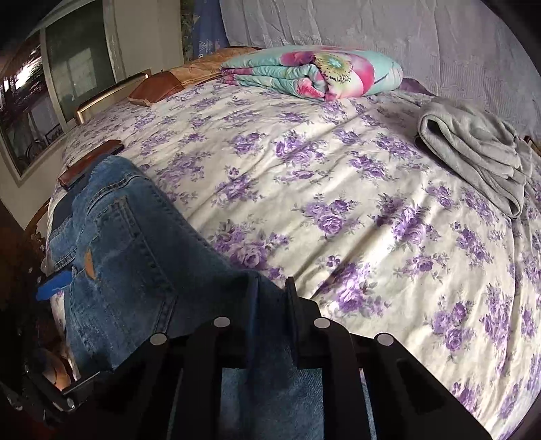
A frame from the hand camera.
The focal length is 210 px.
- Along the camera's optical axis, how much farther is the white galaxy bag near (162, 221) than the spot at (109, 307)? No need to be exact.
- I don't see the white galaxy bag anywhere in the frame.
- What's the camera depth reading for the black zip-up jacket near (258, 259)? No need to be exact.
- This photo doesn't show any black zip-up jacket.
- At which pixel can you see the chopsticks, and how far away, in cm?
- No chopsticks in view, so I can't say.
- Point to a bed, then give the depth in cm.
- (338, 190), 21cm
